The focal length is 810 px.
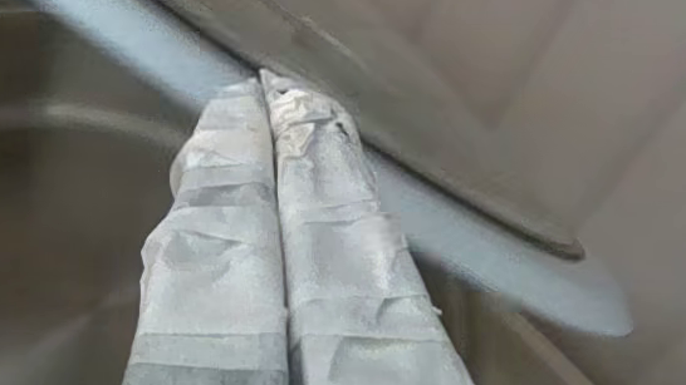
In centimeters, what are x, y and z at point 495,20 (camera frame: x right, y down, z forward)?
(8.6, -10.1, 48.4)

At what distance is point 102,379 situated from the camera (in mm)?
382

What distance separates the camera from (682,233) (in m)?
0.441

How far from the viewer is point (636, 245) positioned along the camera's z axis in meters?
0.459

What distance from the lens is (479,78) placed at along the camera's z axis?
50.3 centimetres

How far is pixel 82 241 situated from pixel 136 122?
0.081 meters

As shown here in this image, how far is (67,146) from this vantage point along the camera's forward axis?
44.2cm

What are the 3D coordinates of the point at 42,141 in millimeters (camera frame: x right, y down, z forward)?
(-172, -29, 436)

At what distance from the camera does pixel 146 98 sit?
0.453 metres

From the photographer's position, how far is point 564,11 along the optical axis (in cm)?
45.4

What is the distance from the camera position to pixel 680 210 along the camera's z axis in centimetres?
43.9

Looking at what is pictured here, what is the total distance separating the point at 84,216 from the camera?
0.430m

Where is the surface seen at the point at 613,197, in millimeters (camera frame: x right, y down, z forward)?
(141, 2, 462)
